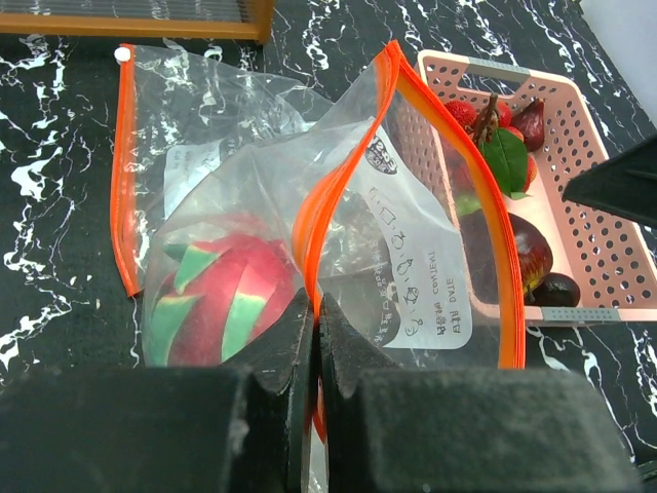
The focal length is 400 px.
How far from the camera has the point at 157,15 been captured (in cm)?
46.2

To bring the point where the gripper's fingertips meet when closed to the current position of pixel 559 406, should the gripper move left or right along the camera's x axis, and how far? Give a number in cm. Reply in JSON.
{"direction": "right", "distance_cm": 2.1}

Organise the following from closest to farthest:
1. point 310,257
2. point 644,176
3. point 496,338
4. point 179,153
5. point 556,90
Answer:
point 310,257
point 496,338
point 644,176
point 179,153
point 556,90

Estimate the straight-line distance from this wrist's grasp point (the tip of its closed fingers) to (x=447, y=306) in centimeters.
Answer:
8.3

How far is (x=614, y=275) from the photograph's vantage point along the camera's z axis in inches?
15.88

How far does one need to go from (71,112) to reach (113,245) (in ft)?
0.50

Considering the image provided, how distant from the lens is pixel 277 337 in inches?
3.84

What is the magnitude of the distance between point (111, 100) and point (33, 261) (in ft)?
0.59

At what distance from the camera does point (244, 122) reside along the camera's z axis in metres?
0.43

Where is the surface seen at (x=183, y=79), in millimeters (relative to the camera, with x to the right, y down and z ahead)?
(-149, -184, 433)

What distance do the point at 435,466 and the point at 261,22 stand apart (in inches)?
19.90

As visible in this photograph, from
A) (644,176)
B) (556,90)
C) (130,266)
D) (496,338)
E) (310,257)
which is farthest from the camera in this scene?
(556,90)

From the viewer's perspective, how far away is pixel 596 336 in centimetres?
42.6

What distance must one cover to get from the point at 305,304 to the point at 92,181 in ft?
1.04

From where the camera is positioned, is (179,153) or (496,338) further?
(179,153)

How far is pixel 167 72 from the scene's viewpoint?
43.1cm

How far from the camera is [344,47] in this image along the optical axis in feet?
1.71

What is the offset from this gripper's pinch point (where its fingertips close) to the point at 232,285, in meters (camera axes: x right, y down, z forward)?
(-0.052, 0.003, 0.097)

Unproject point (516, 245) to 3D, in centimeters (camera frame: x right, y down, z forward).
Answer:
(14.9, -0.3, 30.4)

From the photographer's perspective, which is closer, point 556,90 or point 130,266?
point 130,266

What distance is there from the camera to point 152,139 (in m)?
0.39

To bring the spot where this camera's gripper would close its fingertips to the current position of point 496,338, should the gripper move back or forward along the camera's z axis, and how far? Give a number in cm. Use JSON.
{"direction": "forward", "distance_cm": 3.7}

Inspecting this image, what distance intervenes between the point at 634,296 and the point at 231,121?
438mm

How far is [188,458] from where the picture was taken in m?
0.03

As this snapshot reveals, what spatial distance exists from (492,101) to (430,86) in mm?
108

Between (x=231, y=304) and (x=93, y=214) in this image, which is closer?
(x=231, y=304)

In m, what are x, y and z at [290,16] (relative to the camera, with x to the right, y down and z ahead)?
(-0.041, -0.304, 0.522)
